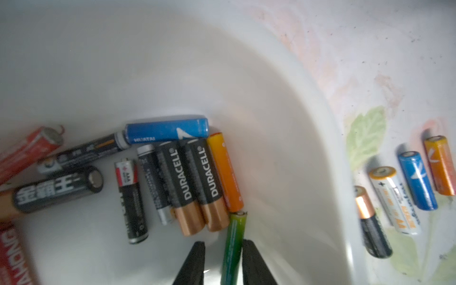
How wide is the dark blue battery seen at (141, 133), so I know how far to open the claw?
About 1.0 cm
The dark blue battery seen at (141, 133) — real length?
About 4.4 cm
